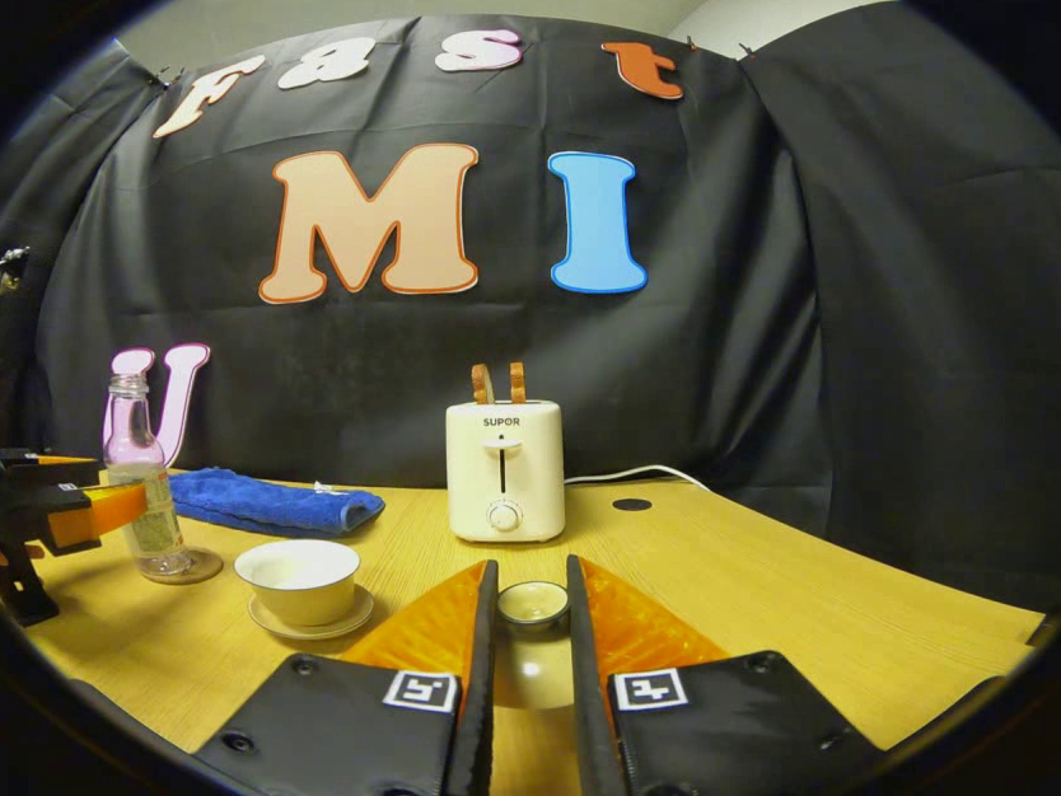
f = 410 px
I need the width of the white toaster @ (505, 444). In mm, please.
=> ~133 millimeters
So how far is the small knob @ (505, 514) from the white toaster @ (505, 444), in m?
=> ~0.091 meters
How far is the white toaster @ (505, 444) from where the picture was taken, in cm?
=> ~43.7 centimeters
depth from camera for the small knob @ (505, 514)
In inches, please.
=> ~17.1 inches
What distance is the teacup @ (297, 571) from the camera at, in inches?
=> ~9.8 inches
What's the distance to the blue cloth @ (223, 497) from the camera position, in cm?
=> ~42.4 centimeters
